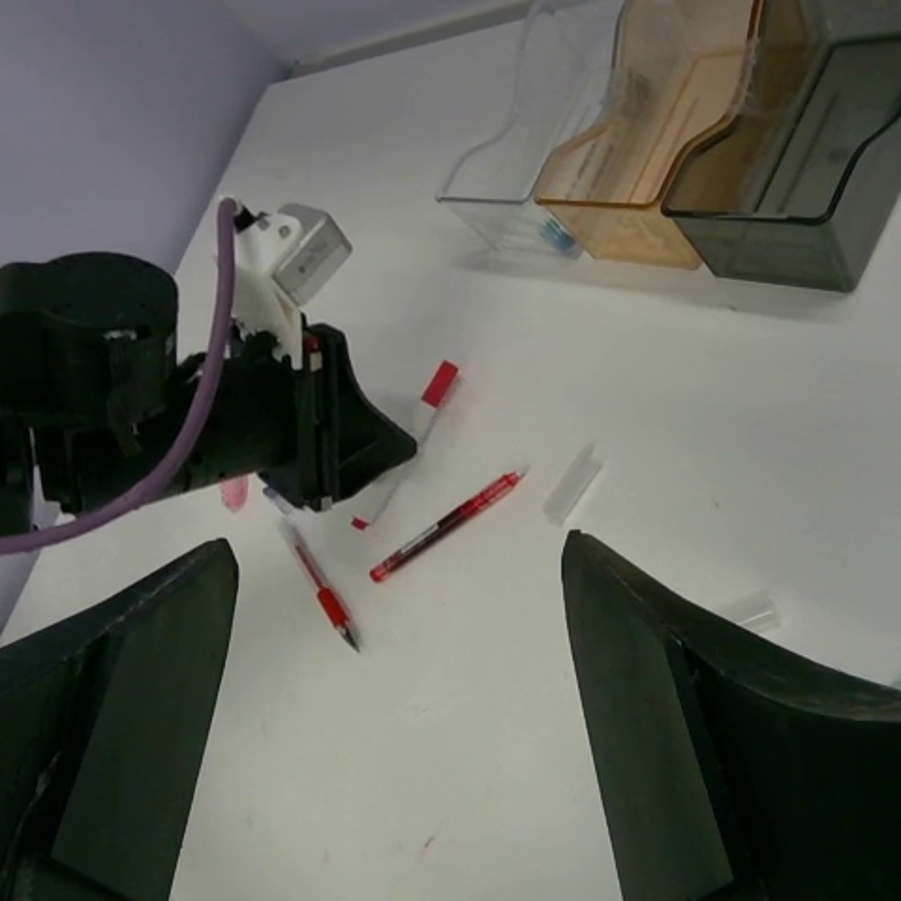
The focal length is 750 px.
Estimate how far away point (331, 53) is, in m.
0.815
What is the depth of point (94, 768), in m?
0.085
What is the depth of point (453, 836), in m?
0.373
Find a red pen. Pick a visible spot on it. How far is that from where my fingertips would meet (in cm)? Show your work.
Where the fingertips would meet: pixel (397, 552), depth ~ 14.9 cm
Red pen: pixel (505, 483), depth ~ 42.5 cm
Forward = object depth - fingertip depth = 42.5 - 14.9 = 27.6 cm
Right of the fingertips ~ 5.2 cm
Down from the fingertips ~ -0.4 cm
Straight-line distance = sqrt(forward**2 + right**2 + down**2) = sqrt(27.6**2 + 5.2**2 + (-0.4)**2) = 28.1 cm
